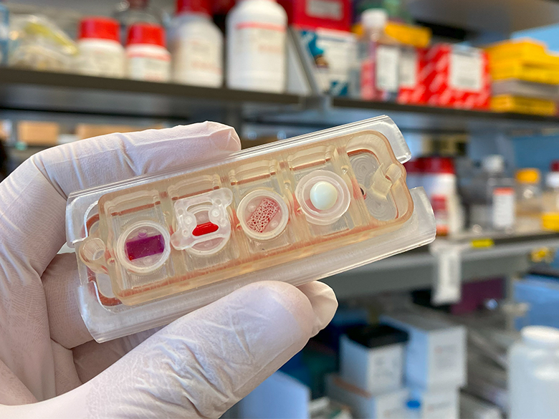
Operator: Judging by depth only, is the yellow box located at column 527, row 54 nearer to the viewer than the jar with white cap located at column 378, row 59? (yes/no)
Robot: no
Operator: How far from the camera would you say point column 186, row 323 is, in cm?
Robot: 49.4
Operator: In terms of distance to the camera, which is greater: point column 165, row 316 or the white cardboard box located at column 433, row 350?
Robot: white cardboard box located at column 433, row 350
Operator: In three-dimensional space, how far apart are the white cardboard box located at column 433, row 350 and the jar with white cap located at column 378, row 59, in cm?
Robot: 53.8
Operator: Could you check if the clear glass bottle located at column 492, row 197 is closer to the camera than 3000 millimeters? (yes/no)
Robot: yes
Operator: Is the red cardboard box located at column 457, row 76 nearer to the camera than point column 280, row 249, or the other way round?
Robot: point column 280, row 249
